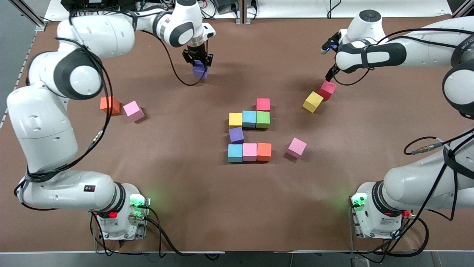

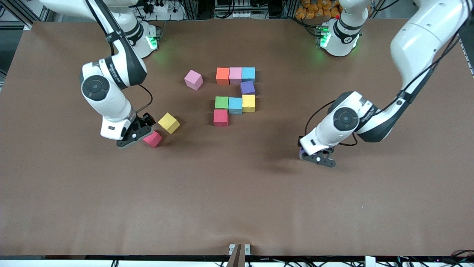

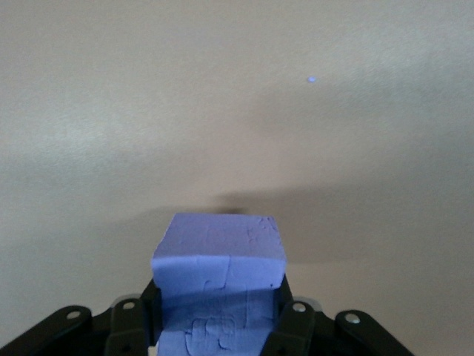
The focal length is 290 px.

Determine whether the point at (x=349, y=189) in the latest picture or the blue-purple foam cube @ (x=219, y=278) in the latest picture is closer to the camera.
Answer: The blue-purple foam cube @ (x=219, y=278) in the latest picture.
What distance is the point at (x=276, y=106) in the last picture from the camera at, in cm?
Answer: Roughly 21.0 centimetres.
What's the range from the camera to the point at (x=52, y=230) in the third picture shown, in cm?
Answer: Roughly 23.5 centimetres.
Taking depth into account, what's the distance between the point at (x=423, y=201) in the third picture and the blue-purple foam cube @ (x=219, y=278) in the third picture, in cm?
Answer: Roughly 18.2 centimetres.
